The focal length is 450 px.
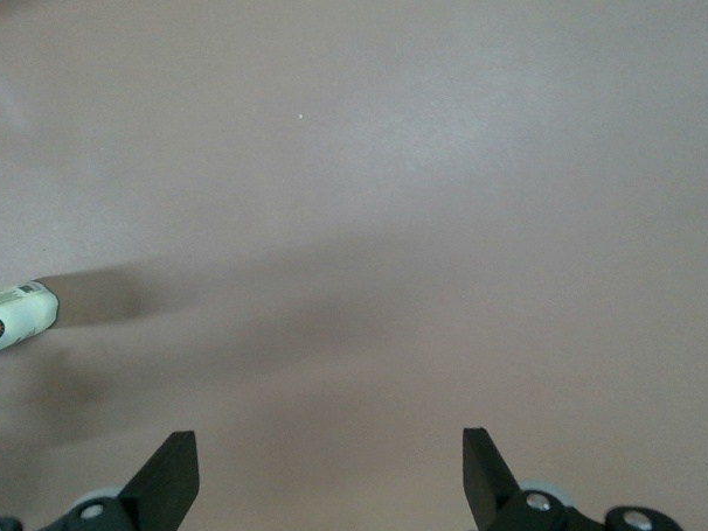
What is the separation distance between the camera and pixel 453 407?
24.88 inches

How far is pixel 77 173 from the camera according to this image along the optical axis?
597mm

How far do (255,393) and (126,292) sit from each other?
0.742ft

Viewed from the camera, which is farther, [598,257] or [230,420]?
[230,420]

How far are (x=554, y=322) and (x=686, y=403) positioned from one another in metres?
0.23

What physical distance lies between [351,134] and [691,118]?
0.42m

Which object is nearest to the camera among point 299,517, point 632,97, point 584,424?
point 632,97

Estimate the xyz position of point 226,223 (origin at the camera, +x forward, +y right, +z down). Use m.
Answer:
(0.600, -0.169, -0.056)

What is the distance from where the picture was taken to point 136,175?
23.39 inches

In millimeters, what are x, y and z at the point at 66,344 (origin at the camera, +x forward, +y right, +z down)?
(638, -407, 112)

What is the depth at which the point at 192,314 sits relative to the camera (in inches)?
24.55

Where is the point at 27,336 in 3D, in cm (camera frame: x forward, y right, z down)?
(57.9, -41.9, 9.1)

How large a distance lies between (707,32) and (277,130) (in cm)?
53.2

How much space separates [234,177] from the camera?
59.0 cm

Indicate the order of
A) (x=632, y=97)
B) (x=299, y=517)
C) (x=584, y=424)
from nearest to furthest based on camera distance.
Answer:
1. (x=632, y=97)
2. (x=584, y=424)
3. (x=299, y=517)

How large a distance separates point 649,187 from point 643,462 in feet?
1.29

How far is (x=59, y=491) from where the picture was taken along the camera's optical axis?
679 millimetres

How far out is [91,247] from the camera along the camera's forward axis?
613 mm

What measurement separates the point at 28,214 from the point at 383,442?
58.0 centimetres

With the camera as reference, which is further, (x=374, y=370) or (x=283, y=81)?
(x=374, y=370)

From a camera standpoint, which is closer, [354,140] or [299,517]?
[354,140]

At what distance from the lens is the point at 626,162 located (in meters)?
0.56

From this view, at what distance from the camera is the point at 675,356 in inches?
23.86
